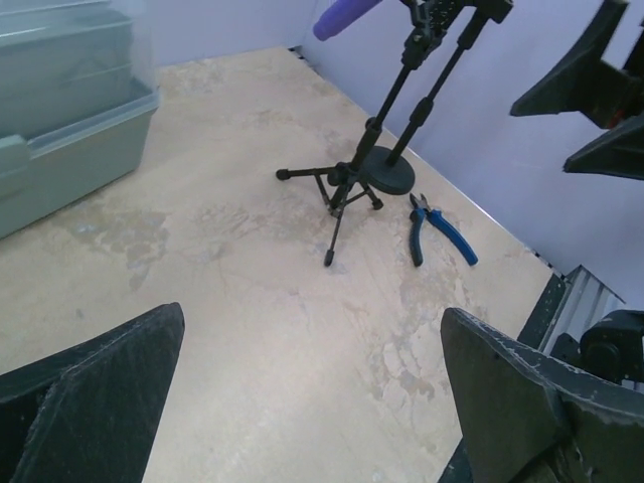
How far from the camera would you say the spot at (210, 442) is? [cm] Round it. 40 centimeters
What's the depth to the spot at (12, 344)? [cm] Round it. 39 centimeters
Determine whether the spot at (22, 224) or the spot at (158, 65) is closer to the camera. the spot at (22, 224)
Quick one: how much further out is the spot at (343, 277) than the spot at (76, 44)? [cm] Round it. 20 centimeters
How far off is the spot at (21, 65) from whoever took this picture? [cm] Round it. 35 centimeters
